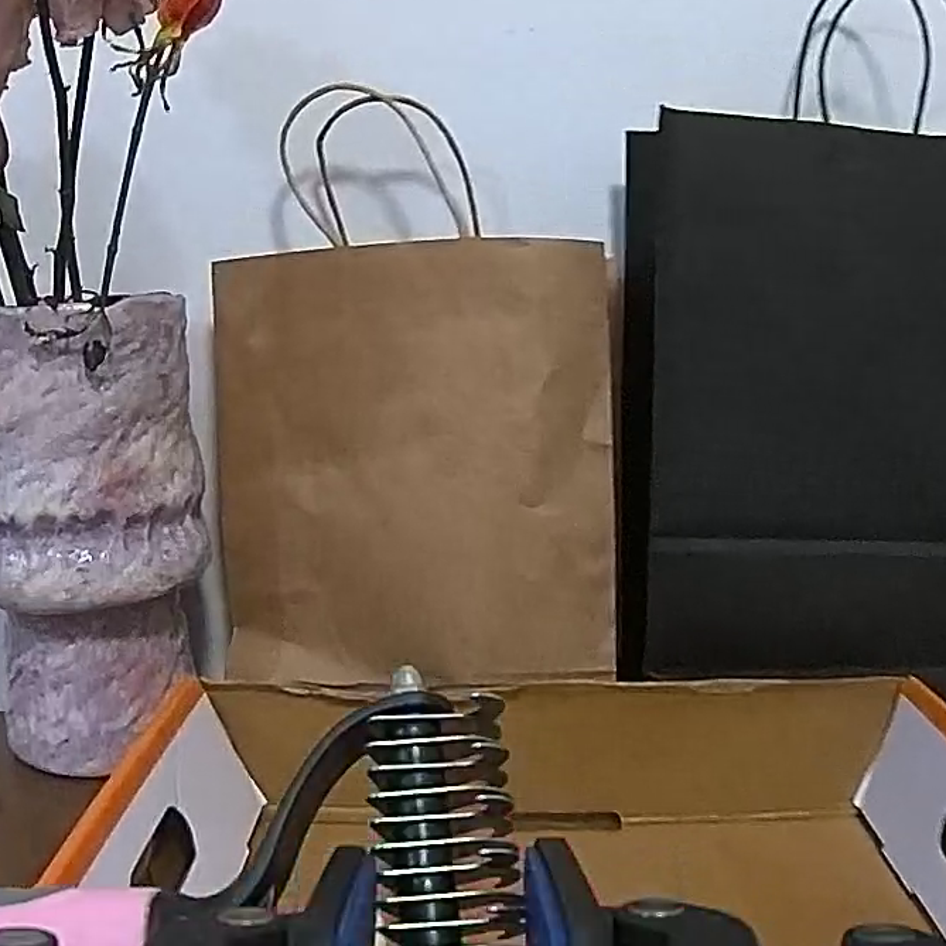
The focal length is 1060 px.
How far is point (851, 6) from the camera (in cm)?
49.9
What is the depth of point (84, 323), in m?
0.441
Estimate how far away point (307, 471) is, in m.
0.528
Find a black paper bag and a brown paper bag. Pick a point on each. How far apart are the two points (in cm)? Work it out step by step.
Black paper bag: at (870, 456), depth ≈ 46.3 cm
Brown paper bag: at (415, 430), depth ≈ 51.3 cm
Gap in the image plane ≈ 21.4 cm
Depth gap = 51.3 − 46.3 = 5.0 cm
Straight-line distance = √(gap in the image plane² + depth gap²) = √(21.4² + 5.0²) = 22.0 cm
